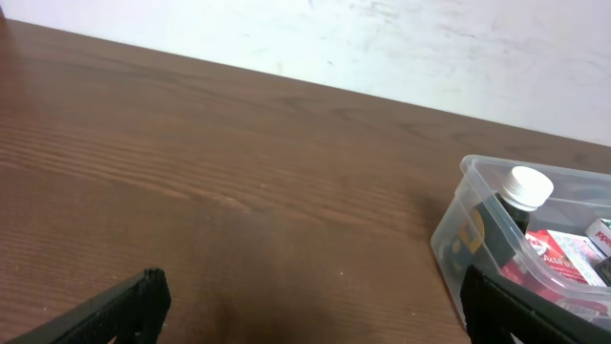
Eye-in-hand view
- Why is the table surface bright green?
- The table surface isn't green; it is brown with a wood-like grain.
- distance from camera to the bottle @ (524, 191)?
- 8.9 inches.
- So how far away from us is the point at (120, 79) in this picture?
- 18.2 inches.
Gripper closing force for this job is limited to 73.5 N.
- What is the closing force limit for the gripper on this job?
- The gripper closing force is limited to 73.5 N.
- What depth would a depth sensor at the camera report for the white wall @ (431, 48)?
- 21.0 inches.
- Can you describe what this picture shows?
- A clear plastic bin holding a white-capped bottle and some small packages sits at the right of a brown wood-look table, with a pale wall behind it and dark gripper fingers at the bottom edge.
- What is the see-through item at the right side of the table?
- It is a clear plastic bin with a few items inside.
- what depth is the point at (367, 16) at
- 20.1 inches.
